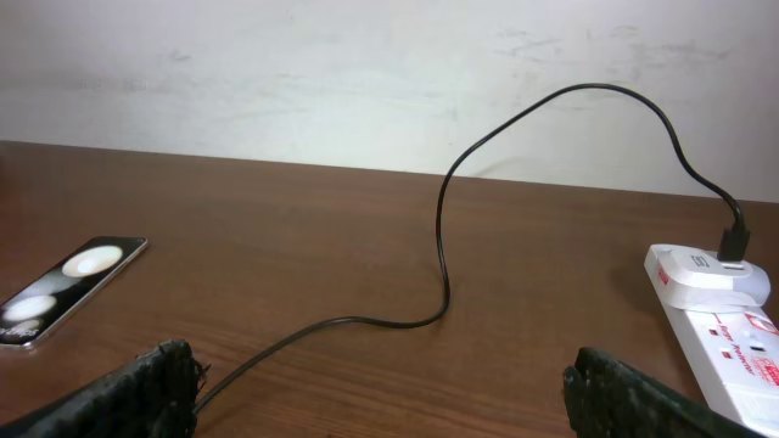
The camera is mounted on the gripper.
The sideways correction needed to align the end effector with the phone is thirty-two centimetres to the left.
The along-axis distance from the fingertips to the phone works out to twenty-two centimetres.
